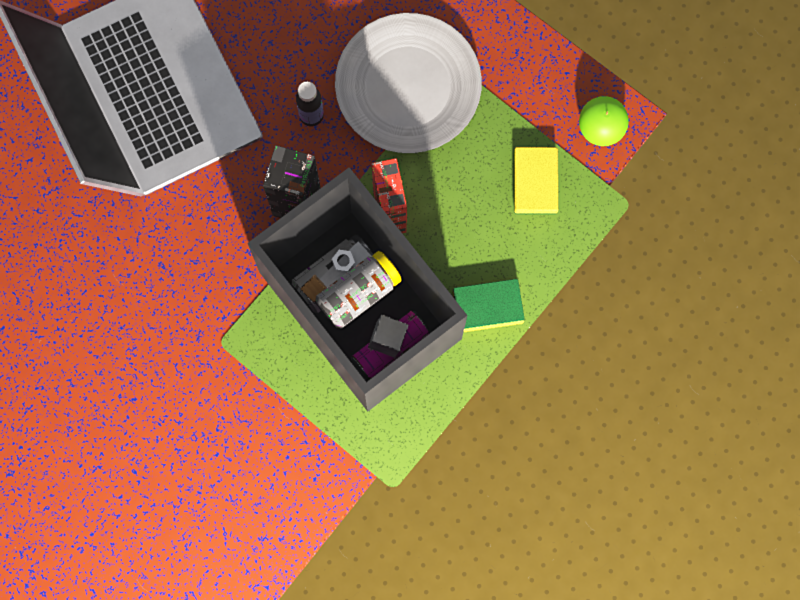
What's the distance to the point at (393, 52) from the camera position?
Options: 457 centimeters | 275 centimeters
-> 275 centimeters
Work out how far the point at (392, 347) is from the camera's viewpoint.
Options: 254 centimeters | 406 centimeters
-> 254 centimeters
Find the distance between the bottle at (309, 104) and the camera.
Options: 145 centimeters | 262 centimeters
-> 262 centimeters
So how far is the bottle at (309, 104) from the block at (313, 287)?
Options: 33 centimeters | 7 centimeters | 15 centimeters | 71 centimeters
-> 33 centimeters
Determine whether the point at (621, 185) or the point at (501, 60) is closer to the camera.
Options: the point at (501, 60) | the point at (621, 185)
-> the point at (501, 60)
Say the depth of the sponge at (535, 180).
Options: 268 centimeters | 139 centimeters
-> 268 centimeters
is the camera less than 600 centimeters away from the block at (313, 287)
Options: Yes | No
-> Yes
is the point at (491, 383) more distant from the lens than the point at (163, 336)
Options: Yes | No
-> Yes
